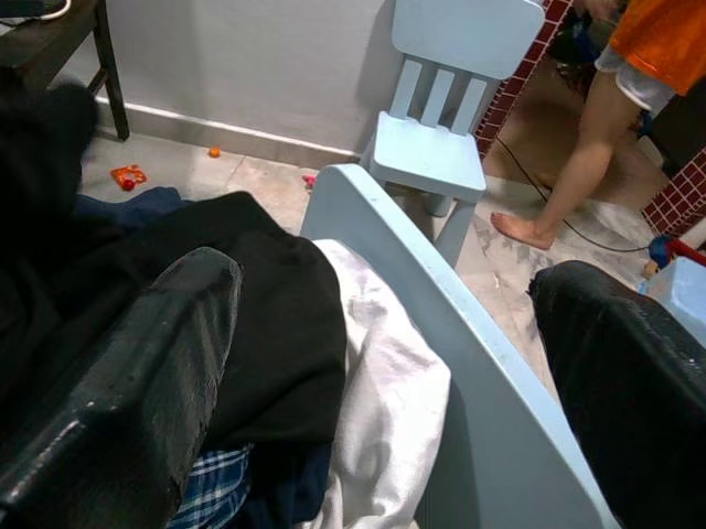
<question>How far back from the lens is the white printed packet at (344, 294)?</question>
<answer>This photo doesn't show any white printed packet.</answer>
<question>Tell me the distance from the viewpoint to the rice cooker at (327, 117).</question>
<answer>No rice cooker in view, so I can't say.</answer>
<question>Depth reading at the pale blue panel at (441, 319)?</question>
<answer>336 millimeters</answer>
